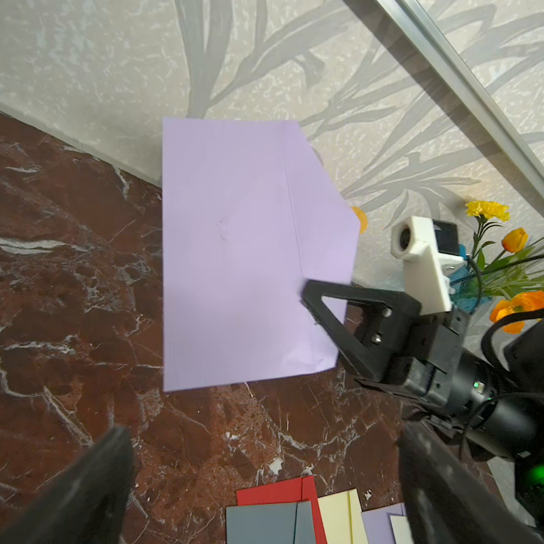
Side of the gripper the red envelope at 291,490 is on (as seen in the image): right
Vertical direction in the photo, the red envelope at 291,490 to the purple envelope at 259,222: up.
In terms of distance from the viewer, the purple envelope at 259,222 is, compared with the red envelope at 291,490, closer.
